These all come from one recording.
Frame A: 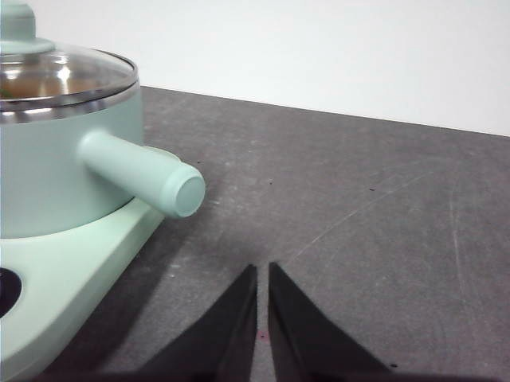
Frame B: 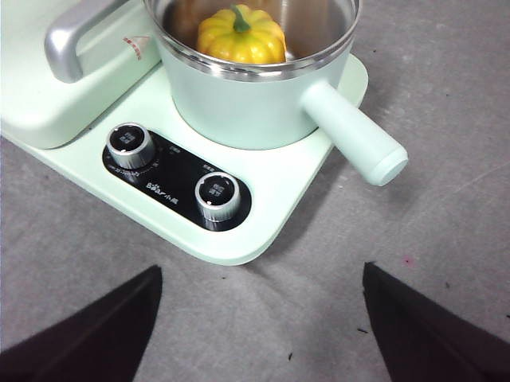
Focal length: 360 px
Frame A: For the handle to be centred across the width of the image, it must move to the right.
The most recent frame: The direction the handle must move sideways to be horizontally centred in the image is left.
